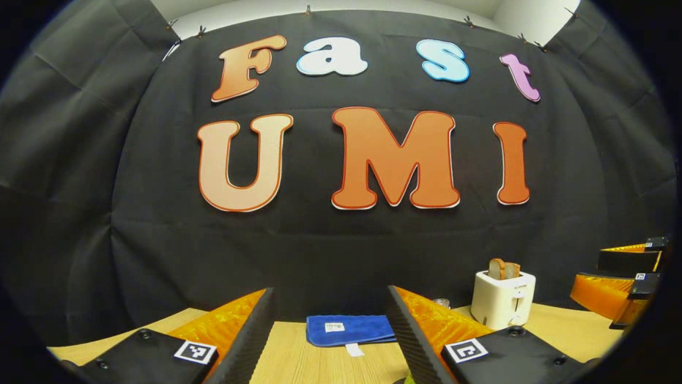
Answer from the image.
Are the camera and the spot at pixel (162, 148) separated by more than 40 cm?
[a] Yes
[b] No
[a]
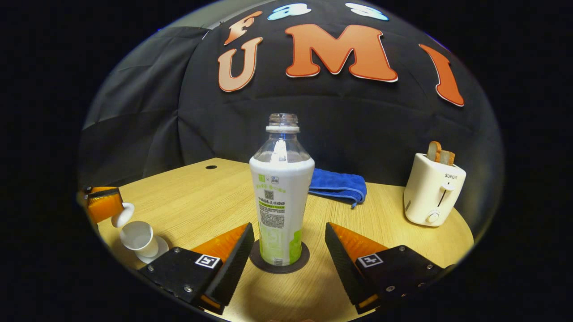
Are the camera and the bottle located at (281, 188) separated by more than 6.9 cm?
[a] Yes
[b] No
[a]
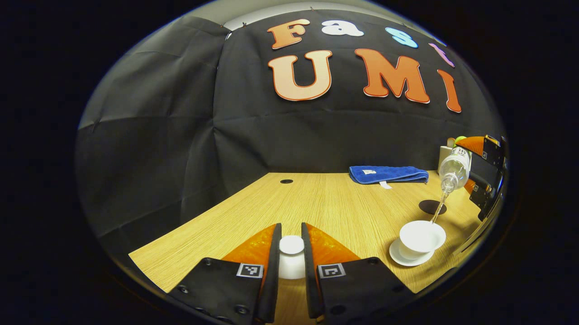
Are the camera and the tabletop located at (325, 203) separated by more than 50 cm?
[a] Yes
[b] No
[b]
